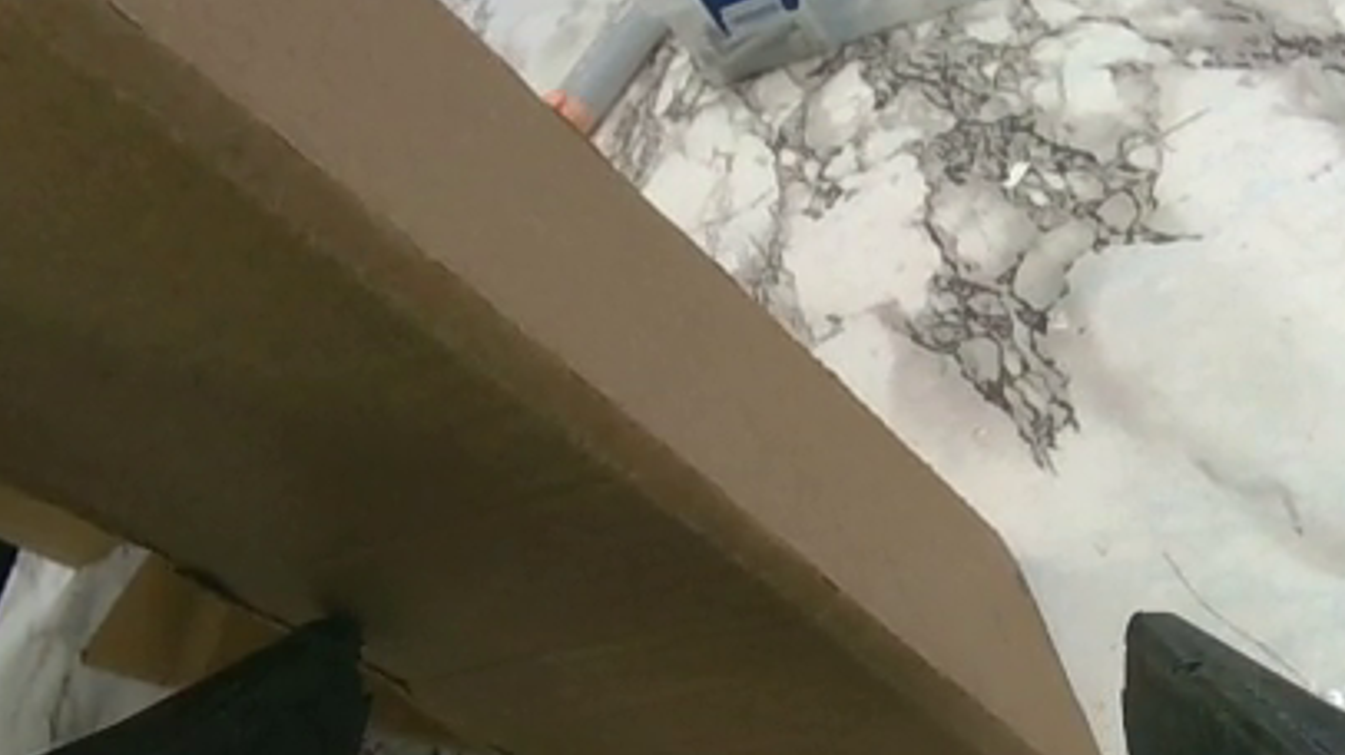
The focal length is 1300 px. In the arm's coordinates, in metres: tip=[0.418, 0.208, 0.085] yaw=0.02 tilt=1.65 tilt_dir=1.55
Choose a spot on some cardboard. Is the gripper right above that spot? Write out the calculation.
Cardboard: at (134, 193)
Where the gripper would land: (737, 639)
Error right in the image ≈ -0.008 m
Error up in the image ≈ -0.007 m, after correcting for the viewing angle (in raw pixels, the point is above the landing spot)
Image right, in the arm's axes = (cos(yaw), sin(yaw)) = (cos(0.02), sin(0.02)) = (1.000, 0.020)
Image up, in the arm's axes = (-sin(yaw), cos(yaw)) = (-0.020, 1.000)
Move = error right × image right + error up × image up = -0.008 × (1.000, 0.020) + (-0.007) × (-0.020, 1.000) = (-0.008, -0.007) m
Goal = tip + move = (0.418, 0.208) + (-0.008, -0.007) = (0.410, 0.201) m
Length of the move = √((-0.008)² + (-0.007)²) = 0.011 m
Lined up (within 0.02 m)? 0.011 < 0.02, so yes
